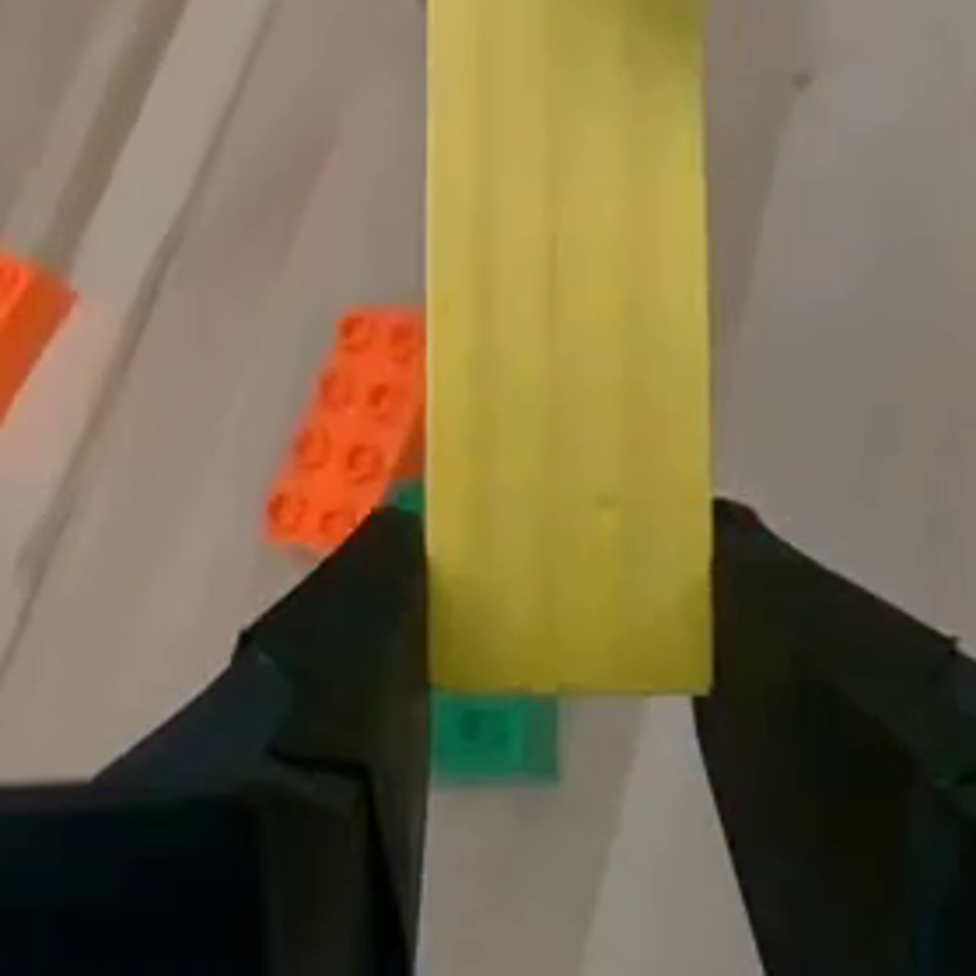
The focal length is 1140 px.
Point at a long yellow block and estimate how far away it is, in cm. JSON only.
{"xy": [568, 337], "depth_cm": 9.2}
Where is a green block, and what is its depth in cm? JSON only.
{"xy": [491, 729], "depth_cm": 22.4}
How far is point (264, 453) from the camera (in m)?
0.309
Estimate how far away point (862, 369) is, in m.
0.239
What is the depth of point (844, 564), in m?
0.224
